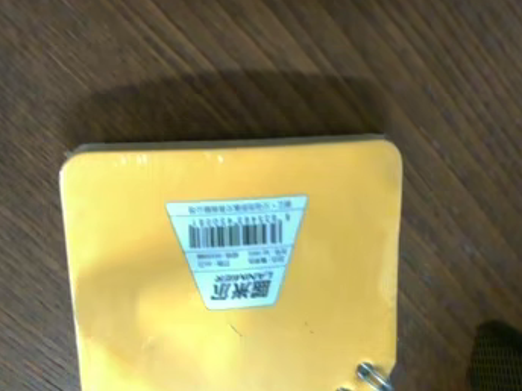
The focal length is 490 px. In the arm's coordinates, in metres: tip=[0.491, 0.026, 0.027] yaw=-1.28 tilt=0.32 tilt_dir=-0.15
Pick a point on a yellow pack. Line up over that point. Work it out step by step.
Yellow pack: at (231, 238)
Where the gripper would land: (220, 299)
Error right in the picture ≈ 0.002 m
Error up in the picture ≈ 0.015 m
Picture right, in the arm's axes = (cos(yaw), sin(yaw)) = (cos(-1.28), sin(-1.28)) = (0.287, -0.958)
Picture up, in the arm's axes = (-sin(yaw), cos(yaw)) = (0.958, 0.287)
Move = error right * picture right + error up * picture up = 0.002 * (0.287, -0.958) + 0.015 * (0.958, 0.287) = (0.015, 0.002) m
Goal = tip + move = (0.491, 0.026) + (0.015, 0.002) = (0.506, 0.028) m
Distance to move = sqrt(0.015^2 + 0.002^2) = 0.015 m
Already lined up (within 0.02 m)? 0.015 < 0.02, so yes
